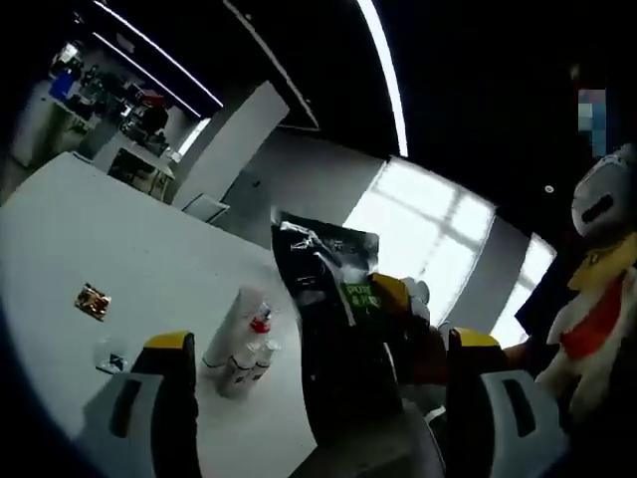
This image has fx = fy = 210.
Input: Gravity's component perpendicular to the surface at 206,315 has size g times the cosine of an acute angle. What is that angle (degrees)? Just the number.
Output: 0
